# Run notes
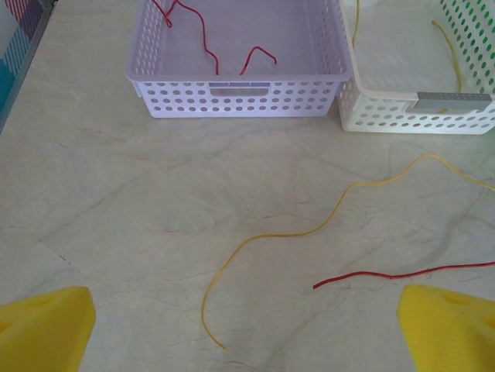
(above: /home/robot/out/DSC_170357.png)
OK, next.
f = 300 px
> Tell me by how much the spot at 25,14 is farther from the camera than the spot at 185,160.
Roughly 14.6 cm farther from the camera.
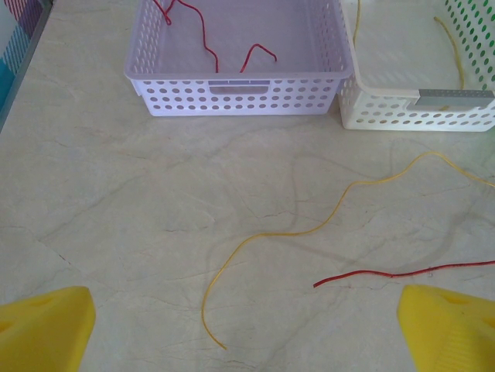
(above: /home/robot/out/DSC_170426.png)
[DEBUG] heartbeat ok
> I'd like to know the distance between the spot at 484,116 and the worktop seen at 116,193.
Around 45.2 cm.
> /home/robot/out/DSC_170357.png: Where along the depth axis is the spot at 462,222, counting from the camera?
The camera is 34.7 cm from the spot at 462,222.
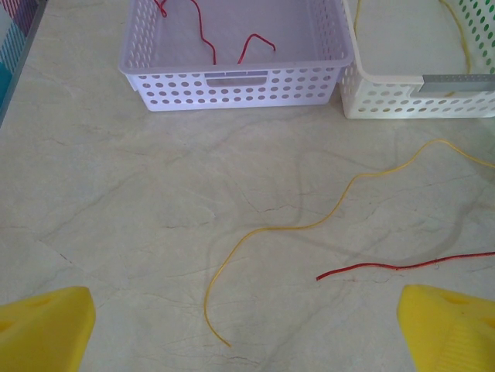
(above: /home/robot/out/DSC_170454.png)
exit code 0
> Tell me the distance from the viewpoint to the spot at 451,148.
Somewhere near 36.7 cm.
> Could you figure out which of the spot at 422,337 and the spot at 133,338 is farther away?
The spot at 133,338 lies farther out.
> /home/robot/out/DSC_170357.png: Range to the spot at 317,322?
29.9 cm from the camera.
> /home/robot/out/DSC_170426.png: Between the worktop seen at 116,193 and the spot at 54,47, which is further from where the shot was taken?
The more distant is the spot at 54,47.
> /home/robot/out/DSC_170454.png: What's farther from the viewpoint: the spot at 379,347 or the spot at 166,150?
the spot at 166,150
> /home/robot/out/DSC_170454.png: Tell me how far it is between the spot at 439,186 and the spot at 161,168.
Looks like 32.6 cm.
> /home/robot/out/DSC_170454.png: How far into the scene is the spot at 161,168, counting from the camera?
I'd say 36.4 cm.
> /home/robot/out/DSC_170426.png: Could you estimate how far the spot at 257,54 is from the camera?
45.3 cm from the camera.
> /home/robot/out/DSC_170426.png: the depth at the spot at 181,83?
Estimated at 33.3 cm.
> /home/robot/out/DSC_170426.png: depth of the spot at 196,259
Around 32.4 cm.
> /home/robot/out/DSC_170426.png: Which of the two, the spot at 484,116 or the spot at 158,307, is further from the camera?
Farther: the spot at 484,116
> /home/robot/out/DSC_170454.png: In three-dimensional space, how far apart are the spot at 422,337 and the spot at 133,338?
My estimate is 27.7 cm.
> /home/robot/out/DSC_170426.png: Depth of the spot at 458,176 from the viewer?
That's 36.9 cm.
